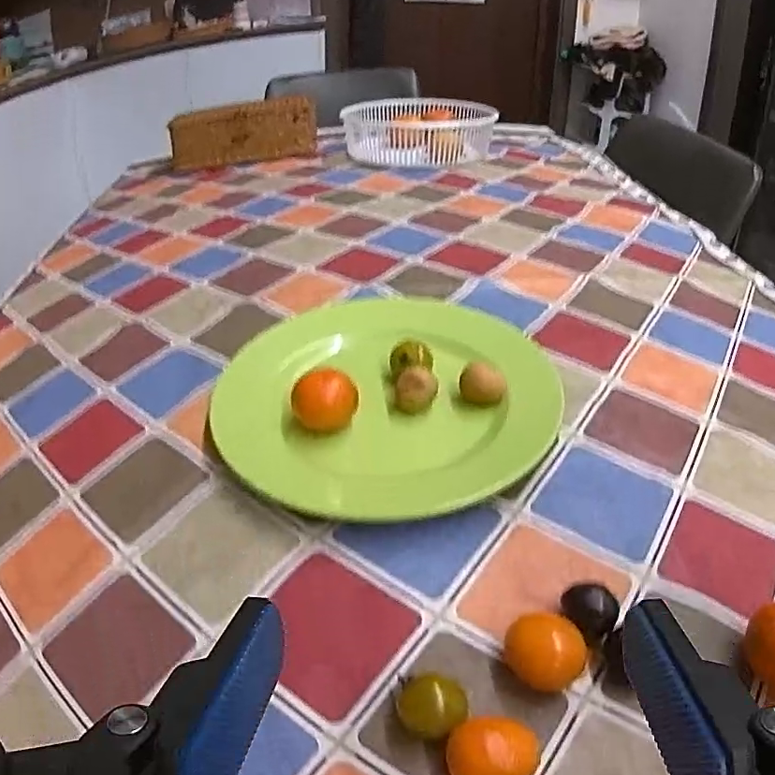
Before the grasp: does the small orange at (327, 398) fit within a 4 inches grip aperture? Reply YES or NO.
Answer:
YES.
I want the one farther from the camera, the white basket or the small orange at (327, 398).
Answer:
The white basket.
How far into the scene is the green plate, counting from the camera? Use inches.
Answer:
Approximately 12.8 inches.
